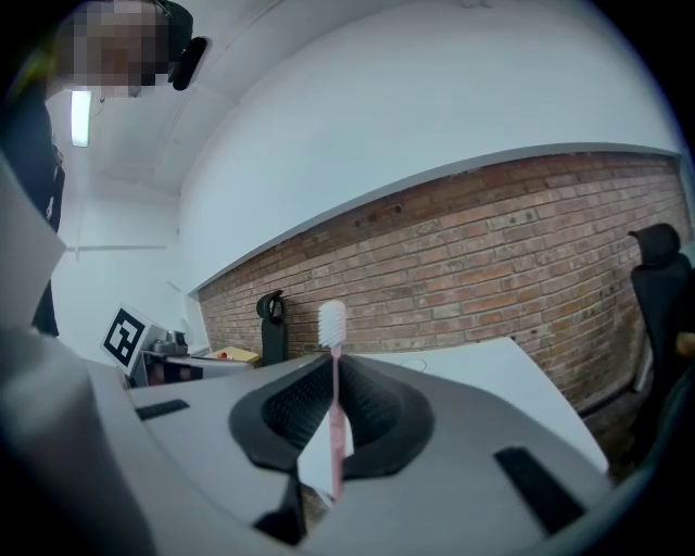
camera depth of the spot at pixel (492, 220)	0.491 m
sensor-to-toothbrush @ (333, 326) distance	0.102 m
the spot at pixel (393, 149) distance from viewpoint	0.505 m
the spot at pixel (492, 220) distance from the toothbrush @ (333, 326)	0.739 m
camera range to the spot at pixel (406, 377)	0.074 m
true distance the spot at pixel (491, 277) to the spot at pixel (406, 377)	0.690 m
